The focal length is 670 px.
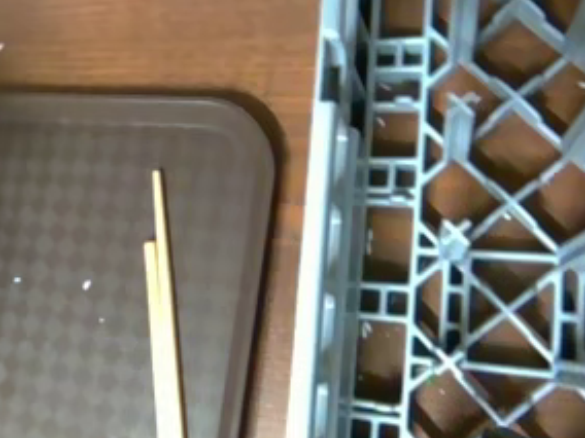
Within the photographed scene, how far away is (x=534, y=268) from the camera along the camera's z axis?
35.6 centimetres

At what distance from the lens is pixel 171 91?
1.394 feet

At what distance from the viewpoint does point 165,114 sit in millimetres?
418

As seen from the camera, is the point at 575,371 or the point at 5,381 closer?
the point at 575,371

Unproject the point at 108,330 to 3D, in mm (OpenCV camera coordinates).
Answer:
(-114, 69, 400)

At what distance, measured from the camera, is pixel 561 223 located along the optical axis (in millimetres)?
363

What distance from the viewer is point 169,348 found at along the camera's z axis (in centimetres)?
38.8

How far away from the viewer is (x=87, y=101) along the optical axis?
16.95 inches

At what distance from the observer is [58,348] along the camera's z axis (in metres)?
0.40

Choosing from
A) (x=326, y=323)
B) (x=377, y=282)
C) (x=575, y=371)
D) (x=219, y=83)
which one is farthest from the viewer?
(x=219, y=83)

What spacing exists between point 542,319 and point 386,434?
9.4cm

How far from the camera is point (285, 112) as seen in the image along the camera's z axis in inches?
16.07

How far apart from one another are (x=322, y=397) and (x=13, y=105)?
297mm

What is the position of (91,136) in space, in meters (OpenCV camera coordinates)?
(-0.132, -0.055, 0.427)

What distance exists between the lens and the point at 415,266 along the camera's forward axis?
14.16 inches

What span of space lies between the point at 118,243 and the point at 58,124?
96mm

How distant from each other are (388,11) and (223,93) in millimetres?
105

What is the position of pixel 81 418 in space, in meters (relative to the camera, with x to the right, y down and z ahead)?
(-0.130, 0.124, 0.393)

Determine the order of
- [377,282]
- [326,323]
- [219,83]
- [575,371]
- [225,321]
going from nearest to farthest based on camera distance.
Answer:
[326,323]
[575,371]
[377,282]
[225,321]
[219,83]

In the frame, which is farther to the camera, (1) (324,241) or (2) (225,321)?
(2) (225,321)

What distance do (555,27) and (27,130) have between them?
12.57 inches

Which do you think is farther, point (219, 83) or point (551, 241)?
point (219, 83)

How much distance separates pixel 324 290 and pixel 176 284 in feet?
0.46
